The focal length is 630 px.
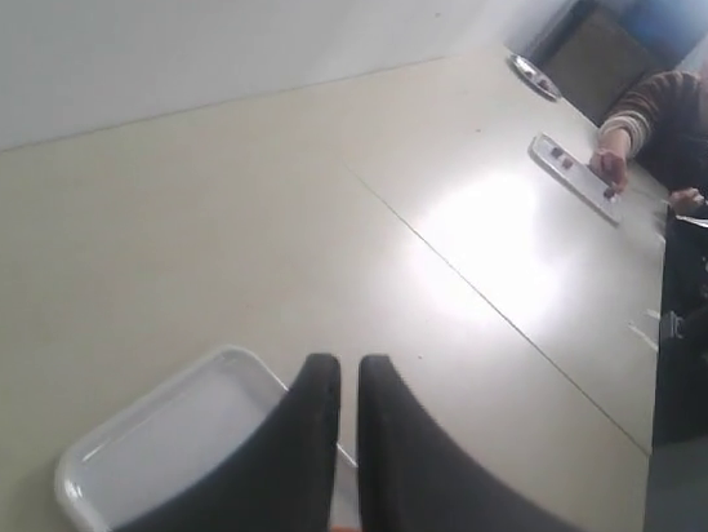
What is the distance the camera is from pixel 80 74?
20.77 inches

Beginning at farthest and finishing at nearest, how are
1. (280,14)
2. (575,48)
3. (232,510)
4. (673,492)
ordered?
1. (575,48)
2. (673,492)
3. (280,14)
4. (232,510)

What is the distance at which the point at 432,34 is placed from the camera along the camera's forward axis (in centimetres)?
119.9

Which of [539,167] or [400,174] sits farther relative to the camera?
[539,167]

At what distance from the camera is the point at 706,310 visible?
3.419ft

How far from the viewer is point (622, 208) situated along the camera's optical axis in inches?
56.09

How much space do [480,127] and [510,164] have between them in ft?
0.356

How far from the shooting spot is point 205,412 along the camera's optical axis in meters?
0.476

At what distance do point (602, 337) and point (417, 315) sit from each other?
38.0 cm

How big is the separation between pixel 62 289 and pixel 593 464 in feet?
1.868

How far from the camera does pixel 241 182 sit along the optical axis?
2.236 feet

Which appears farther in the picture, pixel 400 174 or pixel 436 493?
pixel 400 174

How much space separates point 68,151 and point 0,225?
11.3cm

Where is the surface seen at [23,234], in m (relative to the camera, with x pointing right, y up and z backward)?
(-0.251, 0.024, -0.489)

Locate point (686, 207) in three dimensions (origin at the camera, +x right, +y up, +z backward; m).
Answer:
(0.750, 0.133, -1.436)

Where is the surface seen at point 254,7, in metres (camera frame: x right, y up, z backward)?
(-0.101, 0.263, -0.644)

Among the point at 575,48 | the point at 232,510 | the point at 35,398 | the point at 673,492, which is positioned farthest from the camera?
the point at 575,48

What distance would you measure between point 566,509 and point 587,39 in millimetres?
2921

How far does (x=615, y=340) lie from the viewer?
95.6 centimetres

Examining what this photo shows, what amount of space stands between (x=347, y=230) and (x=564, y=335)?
350mm

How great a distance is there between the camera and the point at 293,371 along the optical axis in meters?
0.547

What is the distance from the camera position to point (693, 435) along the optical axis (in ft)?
3.937

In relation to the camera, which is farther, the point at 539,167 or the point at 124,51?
the point at 539,167
